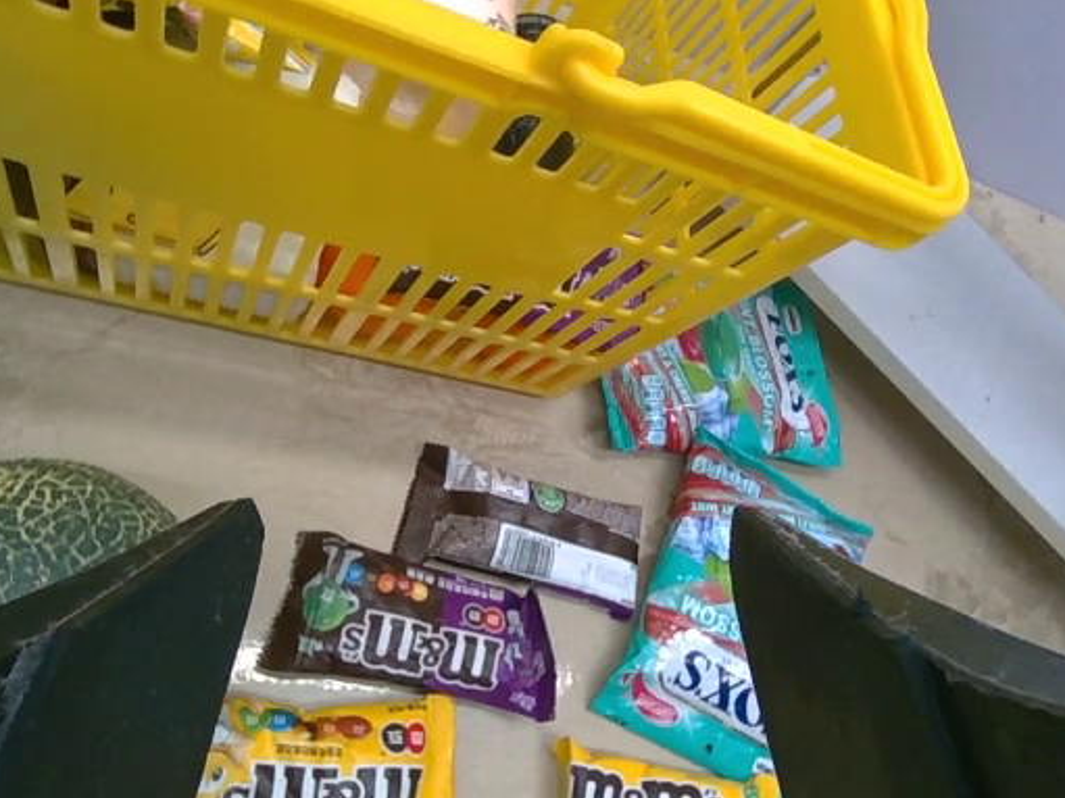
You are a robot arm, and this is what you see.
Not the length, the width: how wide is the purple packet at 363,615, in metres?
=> That'd be about 0.05 m.
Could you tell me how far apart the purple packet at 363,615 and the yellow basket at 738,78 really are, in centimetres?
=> Close to 30 cm.
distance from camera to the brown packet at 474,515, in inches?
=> Roughly 15 in.
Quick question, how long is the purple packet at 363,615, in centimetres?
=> Roughly 12 cm.
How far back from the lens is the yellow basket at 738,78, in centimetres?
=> Looks like 38 cm.
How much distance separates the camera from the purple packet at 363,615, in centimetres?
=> Close to 35 cm.
